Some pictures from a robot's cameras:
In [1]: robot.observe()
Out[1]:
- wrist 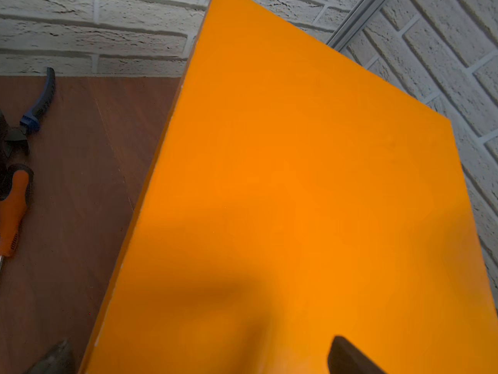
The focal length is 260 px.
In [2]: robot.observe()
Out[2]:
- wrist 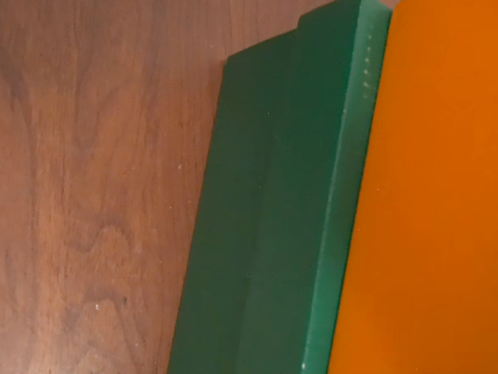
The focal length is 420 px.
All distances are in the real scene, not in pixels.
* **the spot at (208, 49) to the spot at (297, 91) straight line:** 90 millimeters
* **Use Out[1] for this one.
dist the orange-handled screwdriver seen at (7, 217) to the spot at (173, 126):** 257 millimeters
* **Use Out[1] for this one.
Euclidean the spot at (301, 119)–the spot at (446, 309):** 148 millimeters
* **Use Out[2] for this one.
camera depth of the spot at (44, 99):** 210 millimeters
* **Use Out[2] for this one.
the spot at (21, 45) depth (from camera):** 205 millimeters
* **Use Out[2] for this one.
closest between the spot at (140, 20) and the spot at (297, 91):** the spot at (297, 91)
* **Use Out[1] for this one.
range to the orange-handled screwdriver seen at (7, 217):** 238 millimeters
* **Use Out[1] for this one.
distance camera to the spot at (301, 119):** 170 millimeters
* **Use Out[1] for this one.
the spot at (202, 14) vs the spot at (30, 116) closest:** the spot at (30, 116)
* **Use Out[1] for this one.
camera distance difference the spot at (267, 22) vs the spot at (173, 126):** 62 millimeters
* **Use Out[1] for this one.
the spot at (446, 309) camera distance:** 187 millimeters
